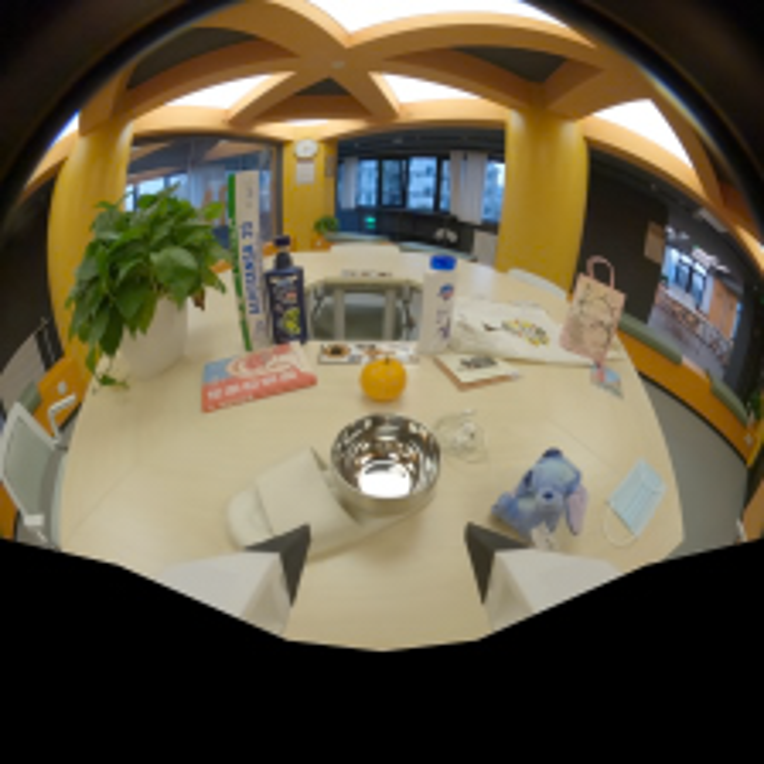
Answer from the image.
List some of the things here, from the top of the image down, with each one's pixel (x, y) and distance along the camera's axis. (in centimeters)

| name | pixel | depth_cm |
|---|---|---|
| green potted plant | [325, 223] | 456.5 |
| white bottle | [441, 281] | 53.1 |
| dark blue bottle | [284, 281] | 54.0 |
| pink paper bag | [591, 322] | 62.7 |
| red book | [274, 370] | 52.4 |
| orange fruit | [383, 380] | 45.1 |
| clear glass cup | [458, 434] | 42.0 |
| silver metal bowl | [380, 465] | 31.7 |
| blue plush toy | [554, 489] | 25.3 |

